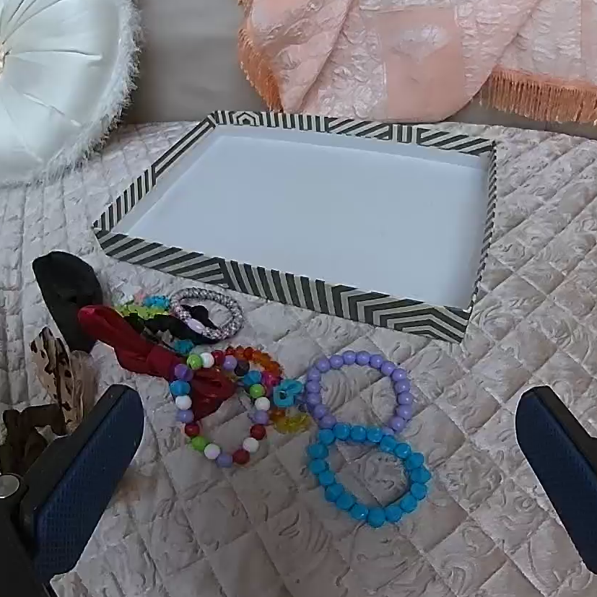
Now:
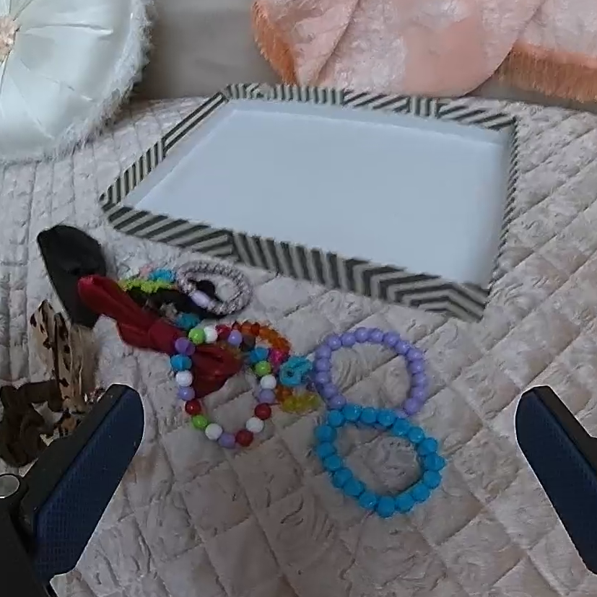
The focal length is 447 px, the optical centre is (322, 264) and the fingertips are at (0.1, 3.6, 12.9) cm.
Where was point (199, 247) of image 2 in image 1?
[191, 274]
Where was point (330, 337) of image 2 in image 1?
[319, 360]
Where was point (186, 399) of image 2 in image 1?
[185, 422]
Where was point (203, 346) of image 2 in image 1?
[201, 372]
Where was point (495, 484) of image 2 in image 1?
[478, 494]
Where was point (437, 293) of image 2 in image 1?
[419, 317]
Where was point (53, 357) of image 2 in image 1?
[54, 382]
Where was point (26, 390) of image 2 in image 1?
[29, 415]
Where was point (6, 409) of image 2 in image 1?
[9, 432]
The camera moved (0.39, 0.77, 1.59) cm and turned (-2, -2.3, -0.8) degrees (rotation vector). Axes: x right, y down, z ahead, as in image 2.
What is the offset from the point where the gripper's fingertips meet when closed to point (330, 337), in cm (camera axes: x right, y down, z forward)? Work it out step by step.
In image 1: (319, 360)
Lens distortion: small
With the camera's turn undone = (319, 360) rotated by (2, 2.3, 0.8) degrees = (336, 344)
Disparity in y = 344 − 337 = 7 px, too small to triangulate
Depth ≈ 27.7 cm
Right of the camera = (x − centre x) × depth / focal length = (330 − 322) × 27.7 / 447 = 0.5 cm
Down from the camera = (y − centre y) × depth / focal length = (337 − 264) × 27.7 / 447 = 4.5 cm
Offset = (right, down, depth) − fingertips = (0.5, 4.5, 27.7) − (0.1, 3.6, 12.9) = (0.4, 0.9, 14.8) cm
Between the fingers? no
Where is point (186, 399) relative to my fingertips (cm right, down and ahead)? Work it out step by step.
In image 1: (185, 422)
Lens distortion: too large to triangulate
Depth ≈ 23.4 cm
Right of the camera ≈ -7.7 cm
Down from the camera ≈ 7.6 cm
Offset = (right, down, depth) − fingertips = (-7.7, 7.6, 23.4) − (0.1, 3.6, 12.9) = (-7.8, 4.0, 10.5) cm
Between the fingers? no
